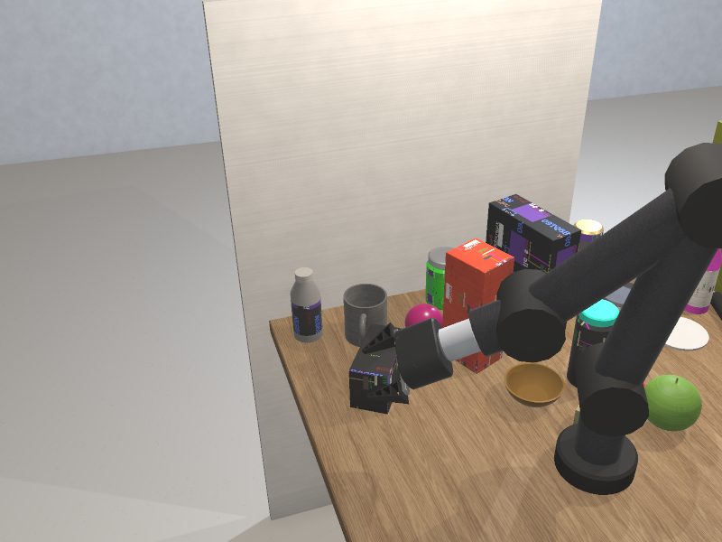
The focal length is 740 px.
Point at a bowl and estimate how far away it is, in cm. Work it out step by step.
Location: (533, 384)
Edge pixels: (505, 384), (564, 384)
Size in pixels = 564 - 505 = 59 px
True size ≈ 8.9 cm
Distance from the camera = focal length × true size / size in pixels = 740 × 8.9 / 59 = 111.6 cm
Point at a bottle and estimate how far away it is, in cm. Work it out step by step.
Location: (306, 307)
Edge pixels: (292, 306), (320, 303)
Size in pixels = √((320 - 292)² + (306 - 303)²) = 28 px
True size ≈ 4.9 cm
Distance from the camera = focal length × true size / size in pixels = 740 × 4.9 / 28 = 129.5 cm
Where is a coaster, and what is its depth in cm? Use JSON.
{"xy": [688, 336], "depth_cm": 126.2}
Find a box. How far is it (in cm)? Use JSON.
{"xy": [372, 374], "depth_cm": 108.8}
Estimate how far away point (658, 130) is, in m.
4.42
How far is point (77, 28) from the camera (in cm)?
391.9
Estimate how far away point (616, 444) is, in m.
0.96
